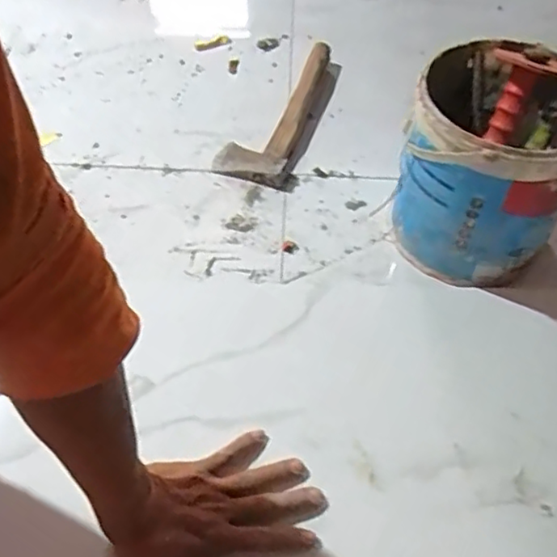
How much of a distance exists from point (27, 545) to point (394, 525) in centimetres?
32.5

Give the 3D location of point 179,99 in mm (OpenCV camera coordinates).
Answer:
(-145, -261, 884)

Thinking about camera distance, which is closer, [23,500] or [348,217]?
[23,500]

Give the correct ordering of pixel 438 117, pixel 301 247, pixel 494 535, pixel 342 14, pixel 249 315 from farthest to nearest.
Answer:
pixel 342 14 → pixel 301 247 → pixel 249 315 → pixel 438 117 → pixel 494 535

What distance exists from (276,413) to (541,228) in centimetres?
31.6

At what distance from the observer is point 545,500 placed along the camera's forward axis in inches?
20.20

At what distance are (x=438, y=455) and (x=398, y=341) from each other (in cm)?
12.5

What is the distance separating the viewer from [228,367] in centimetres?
59.1

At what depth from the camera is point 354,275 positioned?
673mm

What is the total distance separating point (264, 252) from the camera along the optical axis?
695 millimetres

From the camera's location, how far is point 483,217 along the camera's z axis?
583mm

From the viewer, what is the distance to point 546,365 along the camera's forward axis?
1.927 ft

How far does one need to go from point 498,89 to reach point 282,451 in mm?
468

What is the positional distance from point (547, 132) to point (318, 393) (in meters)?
0.342

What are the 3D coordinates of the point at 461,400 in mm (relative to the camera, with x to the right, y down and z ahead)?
(173, 115, 570)

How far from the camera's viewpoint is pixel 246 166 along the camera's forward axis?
2.503 ft

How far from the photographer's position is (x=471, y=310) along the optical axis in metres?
0.637

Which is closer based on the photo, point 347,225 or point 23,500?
point 23,500

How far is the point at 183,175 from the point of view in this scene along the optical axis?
0.769 metres

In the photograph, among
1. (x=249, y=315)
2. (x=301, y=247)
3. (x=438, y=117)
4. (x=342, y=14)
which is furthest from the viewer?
(x=342, y=14)

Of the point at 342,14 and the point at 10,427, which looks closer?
the point at 10,427

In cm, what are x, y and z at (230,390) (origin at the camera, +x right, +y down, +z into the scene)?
(-4.5, 10.6, 57.1)

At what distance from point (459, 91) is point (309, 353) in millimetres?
339
